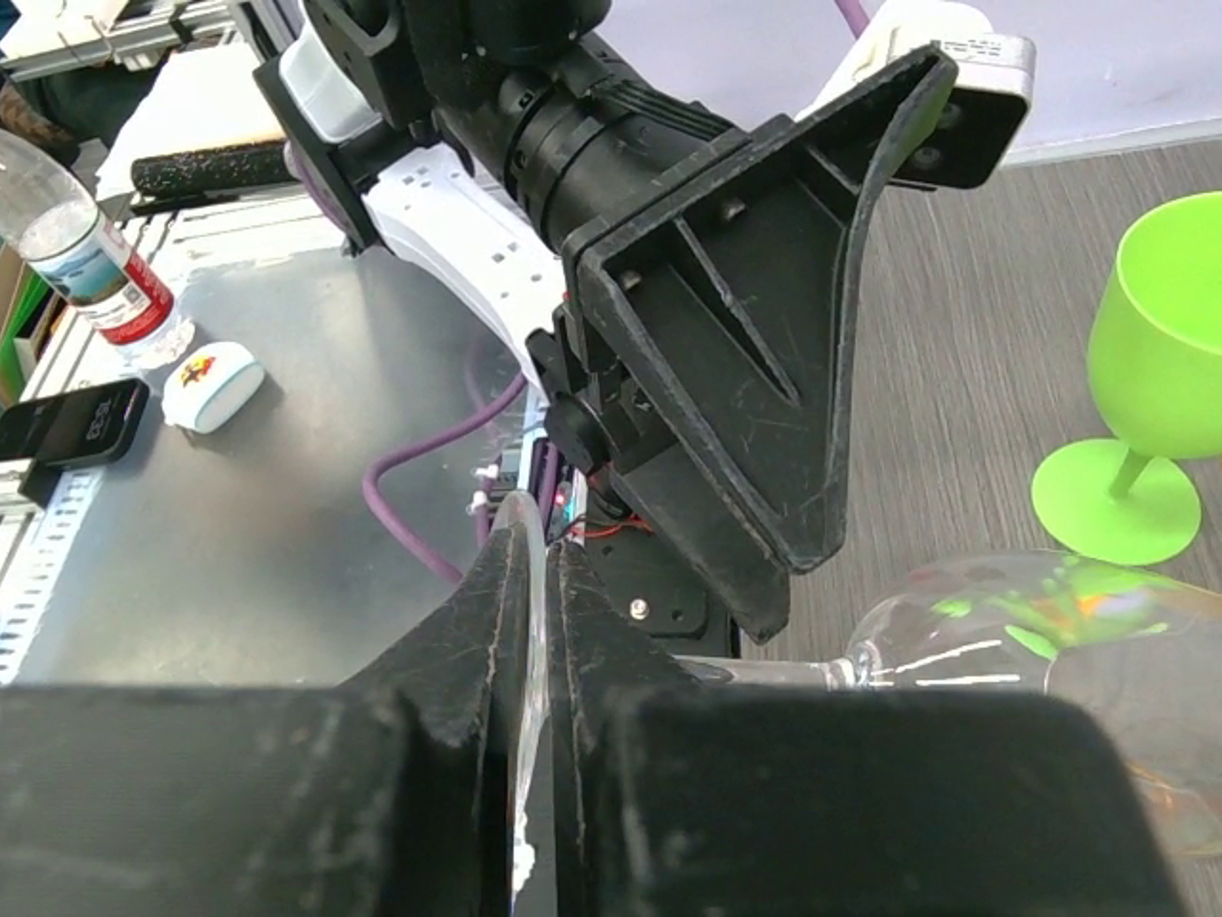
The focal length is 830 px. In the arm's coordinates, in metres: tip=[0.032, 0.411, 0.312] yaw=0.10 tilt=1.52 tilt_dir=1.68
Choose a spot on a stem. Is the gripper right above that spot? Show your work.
Stem: at (1123, 482)
Where the gripper would land: (700, 867)
Gap right in the image ≈ 0.230 m
Gap up in the image ≈ 0.161 m
Image right, in the arm's axes = (cos(yaw), sin(yaw)) = (cos(0.10), sin(0.10)) = (0.995, 0.100)
Image up, in the arm's axes = (-sin(yaw), cos(yaw)) = (-0.100, 0.995)
Move = gap right × image right + gap up × image up = 0.230 × (0.995, 0.100) + 0.161 × (-0.100, 0.995) = (0.213, 0.183) m
Goal = tip + move = (0.032, 0.411) + (0.213, 0.183) = (0.245, 0.594) m
Length of the move = √(0.213² + 0.183²) = 0.281 m
Lined up (within 0.02 m)? 0.281 ≥ 0.02, so no
